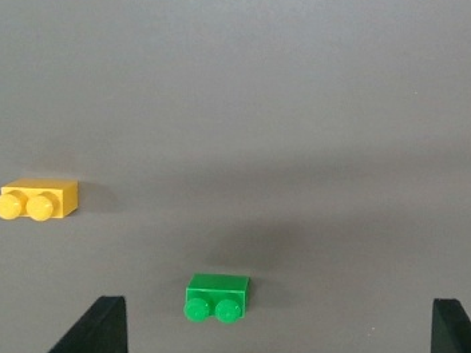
Could a parallel gripper set to 30 mm close around the green brick seen at 220,296? Answer yes or no.
=> No
What's the depth to the yellow block seen at 40,201?
=> About 514 mm
Estimate how far from the lens the green brick seen at 220,296 is.
=> About 542 mm
